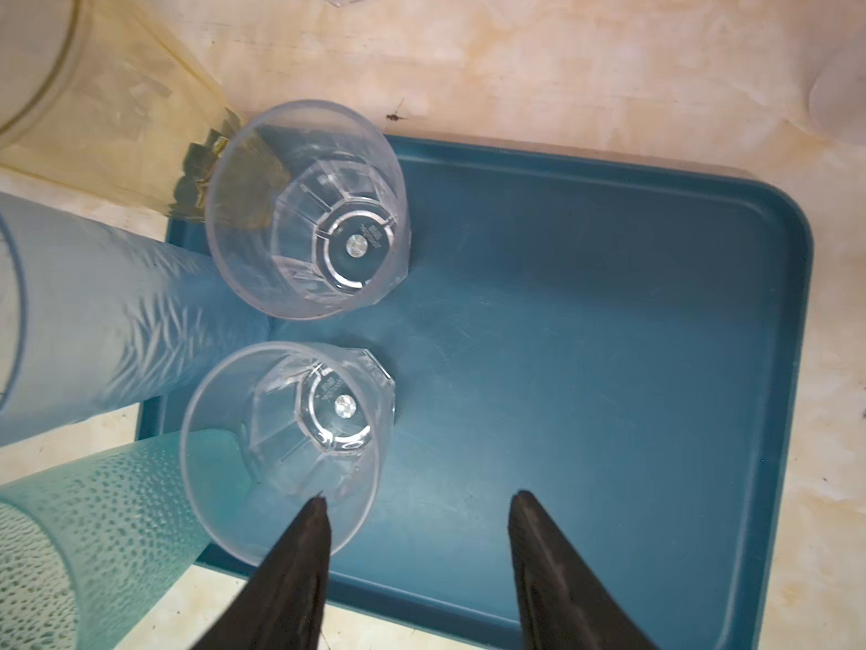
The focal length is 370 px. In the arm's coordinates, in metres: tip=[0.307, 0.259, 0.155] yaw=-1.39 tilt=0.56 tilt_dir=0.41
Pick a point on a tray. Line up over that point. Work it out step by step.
Tray: pixel (586, 333)
Going straight down, the gripper lands at: (454, 413)
Error right in the picture ≈ 0.080 m
Error up in the picture ≈ 0.047 m
Picture right, in the arm's axes = (cos(yaw), sin(yaw)) = (cos(-1.39), sin(-1.39)) = (0.180, -0.984)
Picture up, in the arm's axes = (-sin(yaw), cos(yaw)) = (0.984, 0.180)
Move = error right · picture right + error up · picture up = 0.080 · (0.180, -0.984) + 0.047 · (0.984, 0.180) = (0.061, -0.070) m
Target = tip + move = (0.307, 0.259) + (0.061, -0.070) = (0.368, 0.189) m
Distance to move = √(0.061² + (-0.070)²) = 0.093 m
Lined up before the move (within 0.02 m)? 0.093 ≥ 0.02, so no
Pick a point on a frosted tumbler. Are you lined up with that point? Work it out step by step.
Frosted tumbler: pixel (63, 316)
Going straight down, the gripper lands at: (454, 413)
Error right in the picture ≈ -0.116 m
Error up in the picture ≈ 0.049 m
Picture right, in the arm's axes = (cos(yaw), sin(yaw)) = (cos(-1.39), sin(-1.39)) = (0.180, -0.984)
Picture up, in the arm's axes = (-sin(yaw), cos(yaw)) = (0.984, 0.180)
Move = error right · picture right + error up · picture up = -0.116 · (0.180, -0.984) + 0.049 · (0.984, 0.180) = (0.027, 0.123) m
Target = tip + move = (0.307, 0.259) + (0.027, 0.123) = (0.334, 0.382) m
Distance to move = √(0.027² + 0.123²) = 0.126 m
Lined up (within 0.02 m)? 0.126 ≥ 0.02, so no
